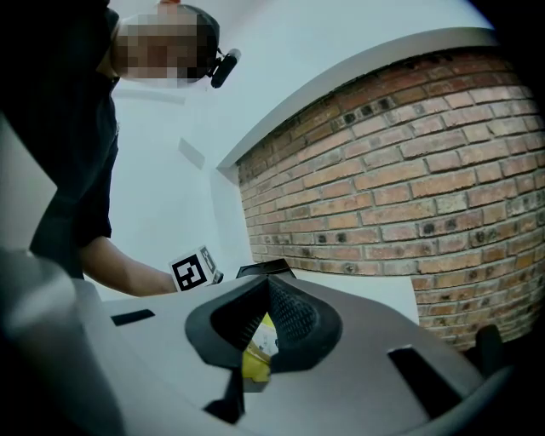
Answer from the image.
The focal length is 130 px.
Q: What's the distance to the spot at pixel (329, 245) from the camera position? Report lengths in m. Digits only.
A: 0.465
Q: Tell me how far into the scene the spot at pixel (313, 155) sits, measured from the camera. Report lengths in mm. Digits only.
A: 476
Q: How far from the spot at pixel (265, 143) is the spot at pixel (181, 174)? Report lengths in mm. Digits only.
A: 601
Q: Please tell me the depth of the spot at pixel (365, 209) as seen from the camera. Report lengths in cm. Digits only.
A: 36.6
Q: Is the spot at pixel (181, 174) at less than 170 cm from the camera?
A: Yep
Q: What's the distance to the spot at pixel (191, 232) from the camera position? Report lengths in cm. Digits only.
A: 74.4
